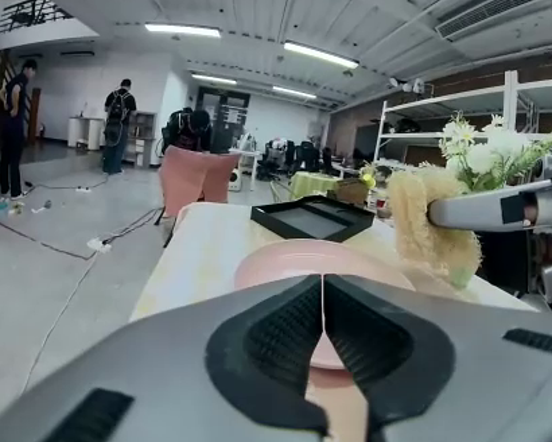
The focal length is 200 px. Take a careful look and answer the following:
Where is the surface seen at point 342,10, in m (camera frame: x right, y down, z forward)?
(0.714, -2.602, 1.584)

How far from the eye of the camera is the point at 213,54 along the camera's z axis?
3704 mm

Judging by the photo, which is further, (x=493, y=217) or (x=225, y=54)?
(x=225, y=54)

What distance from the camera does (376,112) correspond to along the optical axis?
358.9 centimetres

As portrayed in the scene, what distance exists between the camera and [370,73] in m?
3.109

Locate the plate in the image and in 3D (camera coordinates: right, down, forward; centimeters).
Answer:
[295,268], at (3.1, 8.0, 34.4)

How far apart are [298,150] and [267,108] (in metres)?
1.447

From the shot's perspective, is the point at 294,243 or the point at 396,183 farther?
the point at 294,243

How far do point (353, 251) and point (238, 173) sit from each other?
3.761m

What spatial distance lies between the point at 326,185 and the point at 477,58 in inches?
100.17

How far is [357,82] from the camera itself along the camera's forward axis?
3.763 meters

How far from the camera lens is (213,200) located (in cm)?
183.4

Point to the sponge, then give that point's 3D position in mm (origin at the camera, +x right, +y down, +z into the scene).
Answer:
(427, 228), at (126, 12, 145)

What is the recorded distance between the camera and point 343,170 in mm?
4000

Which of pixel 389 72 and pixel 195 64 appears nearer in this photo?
pixel 389 72

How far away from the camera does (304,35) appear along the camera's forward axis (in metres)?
2.404

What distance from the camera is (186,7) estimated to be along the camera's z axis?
1982 mm

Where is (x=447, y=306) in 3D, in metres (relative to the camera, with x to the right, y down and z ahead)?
(0.060, 0.036, 0.058)

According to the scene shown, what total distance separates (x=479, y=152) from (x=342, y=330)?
0.900 ft
